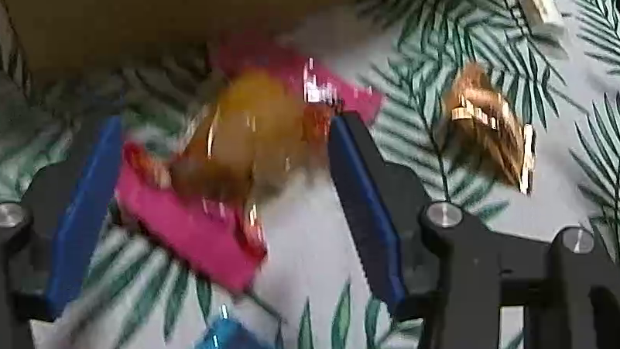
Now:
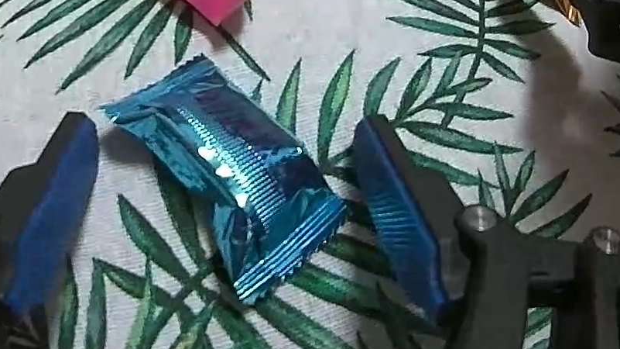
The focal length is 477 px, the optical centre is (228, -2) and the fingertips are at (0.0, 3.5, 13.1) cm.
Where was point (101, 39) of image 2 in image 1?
[133, 306]
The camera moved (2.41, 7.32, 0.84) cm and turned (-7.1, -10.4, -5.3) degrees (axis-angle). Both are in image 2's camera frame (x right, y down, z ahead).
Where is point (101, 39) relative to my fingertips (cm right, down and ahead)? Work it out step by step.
In image 1: (133, 306)
Lens distortion: too large to triangulate
Depth by eye ≈ 14.4 cm
Right of the camera = (x - centre x) × depth / focal length = (101 - 228) × 14.4 / 477 = -3.8 cm
Down from the camera = (y - centre y) × depth / focal length = (39 - (-2)) × 14.4 / 477 = 1.2 cm
Offset = (right, down, depth) - fingertips = (-3.8, 1.2, 14.4) - (0.0, 3.5, 13.1) = (-3.8, -2.3, 1.3) cm
Between the fingers? no
